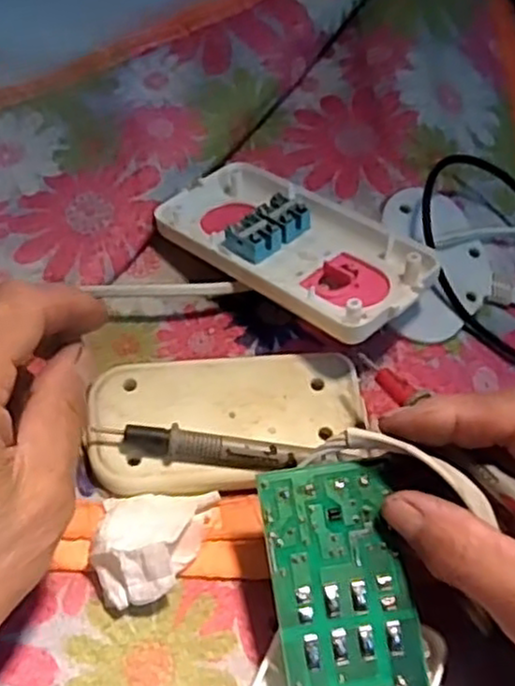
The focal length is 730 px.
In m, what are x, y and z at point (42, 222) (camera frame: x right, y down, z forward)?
(-0.102, -0.056, 0.348)

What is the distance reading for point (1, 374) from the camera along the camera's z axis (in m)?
0.212

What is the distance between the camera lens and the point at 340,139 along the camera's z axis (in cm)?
39.1

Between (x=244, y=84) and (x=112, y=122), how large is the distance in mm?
69

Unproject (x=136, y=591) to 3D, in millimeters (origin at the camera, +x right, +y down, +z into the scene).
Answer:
(-46, 94, 264)

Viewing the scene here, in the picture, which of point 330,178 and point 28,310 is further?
point 330,178

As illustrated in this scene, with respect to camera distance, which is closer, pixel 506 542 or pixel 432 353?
pixel 506 542

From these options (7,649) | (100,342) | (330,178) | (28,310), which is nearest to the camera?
(28,310)

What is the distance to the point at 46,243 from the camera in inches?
13.42

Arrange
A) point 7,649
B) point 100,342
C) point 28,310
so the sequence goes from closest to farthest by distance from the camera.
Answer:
point 28,310 → point 7,649 → point 100,342

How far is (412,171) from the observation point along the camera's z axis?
0.379 meters

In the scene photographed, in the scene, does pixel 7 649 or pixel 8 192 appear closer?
pixel 7 649

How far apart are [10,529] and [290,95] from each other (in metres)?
0.298

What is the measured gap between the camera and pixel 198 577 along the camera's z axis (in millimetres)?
280

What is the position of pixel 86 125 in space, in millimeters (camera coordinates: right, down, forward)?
(-88, -109, 382)

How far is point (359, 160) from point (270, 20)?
0.090 metres

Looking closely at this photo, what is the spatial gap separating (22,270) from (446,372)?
19.7cm

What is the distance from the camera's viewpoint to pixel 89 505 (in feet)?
0.932

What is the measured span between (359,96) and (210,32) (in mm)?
85

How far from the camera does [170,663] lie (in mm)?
266

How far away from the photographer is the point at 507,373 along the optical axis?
0.346 metres

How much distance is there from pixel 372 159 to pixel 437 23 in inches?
4.11

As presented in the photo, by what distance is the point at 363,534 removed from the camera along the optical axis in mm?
258
